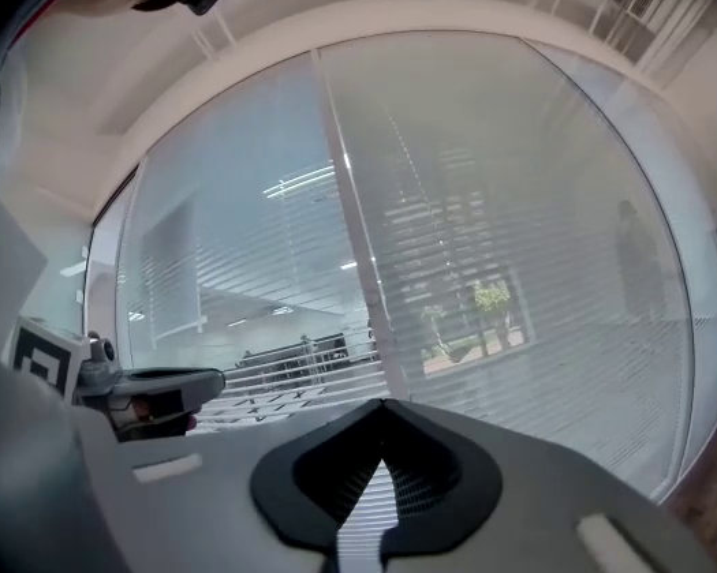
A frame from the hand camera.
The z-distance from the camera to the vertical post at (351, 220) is 15.8 inches.
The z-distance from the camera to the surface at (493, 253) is 13.0 inches.
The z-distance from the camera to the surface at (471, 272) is 13.1 inches.
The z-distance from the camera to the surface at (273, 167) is 19.1 inches.
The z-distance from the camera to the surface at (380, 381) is 13.2 inches.
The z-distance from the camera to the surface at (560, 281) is 11.3 inches.
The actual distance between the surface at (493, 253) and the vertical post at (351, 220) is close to 10.9 inches.
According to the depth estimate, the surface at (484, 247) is 13.2 inches from the camera.
